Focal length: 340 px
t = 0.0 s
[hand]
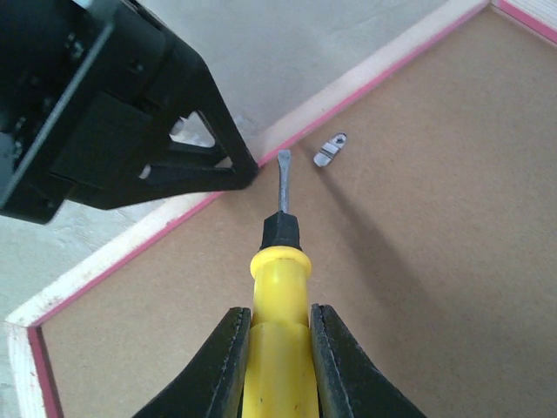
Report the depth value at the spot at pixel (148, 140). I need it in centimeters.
11.6

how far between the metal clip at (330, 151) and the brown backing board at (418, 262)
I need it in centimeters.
6.9

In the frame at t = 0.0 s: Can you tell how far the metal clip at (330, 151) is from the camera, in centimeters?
17.7

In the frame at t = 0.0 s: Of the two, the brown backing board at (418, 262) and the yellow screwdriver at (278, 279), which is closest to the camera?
yellow screwdriver

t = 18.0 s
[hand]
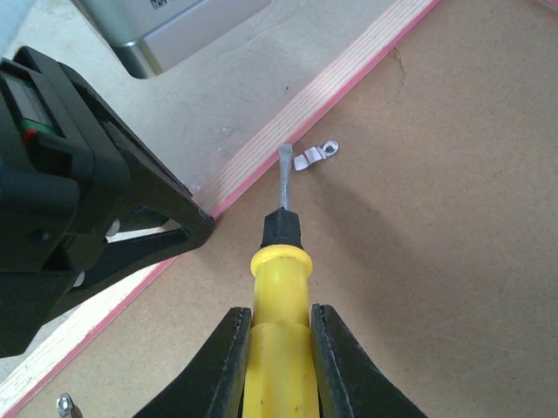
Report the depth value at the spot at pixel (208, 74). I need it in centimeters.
20.1

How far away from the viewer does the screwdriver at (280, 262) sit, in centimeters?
10.2

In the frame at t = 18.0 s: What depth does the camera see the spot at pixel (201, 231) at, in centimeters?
15.1

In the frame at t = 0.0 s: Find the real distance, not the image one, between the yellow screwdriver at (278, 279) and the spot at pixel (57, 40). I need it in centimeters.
9.0

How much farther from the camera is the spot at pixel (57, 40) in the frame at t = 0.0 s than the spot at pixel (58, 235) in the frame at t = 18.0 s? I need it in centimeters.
2.8

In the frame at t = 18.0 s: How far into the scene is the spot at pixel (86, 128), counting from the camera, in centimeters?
8.2

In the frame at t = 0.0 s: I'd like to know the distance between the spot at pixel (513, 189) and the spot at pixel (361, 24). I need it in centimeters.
13.9

